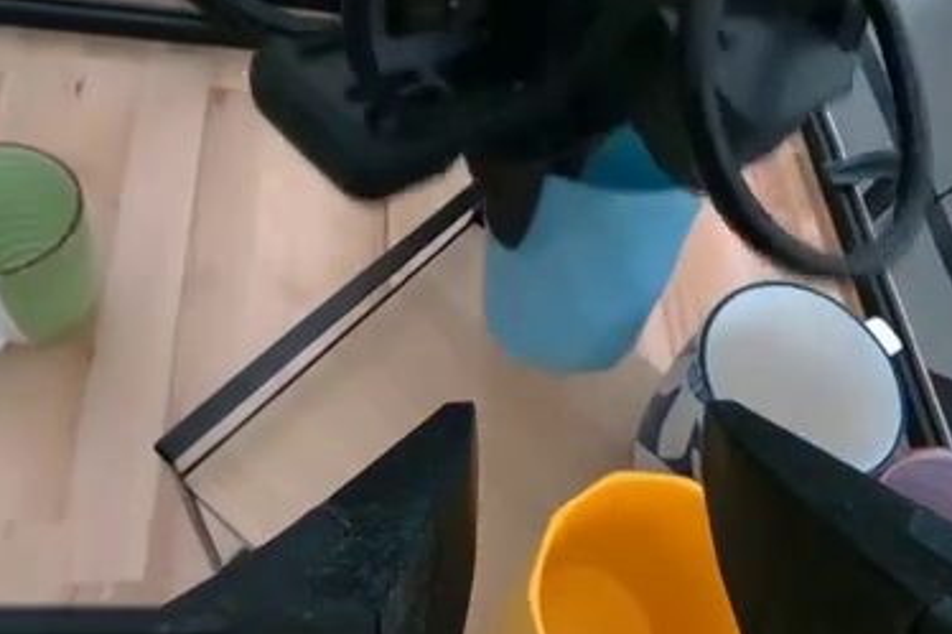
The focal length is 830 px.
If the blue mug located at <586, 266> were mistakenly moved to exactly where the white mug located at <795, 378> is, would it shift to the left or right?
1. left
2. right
2
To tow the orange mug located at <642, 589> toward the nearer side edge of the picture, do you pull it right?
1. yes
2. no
1
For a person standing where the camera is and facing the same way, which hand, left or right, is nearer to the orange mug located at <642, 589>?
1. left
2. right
2
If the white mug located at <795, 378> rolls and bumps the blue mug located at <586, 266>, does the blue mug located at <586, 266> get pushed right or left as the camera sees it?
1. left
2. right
1
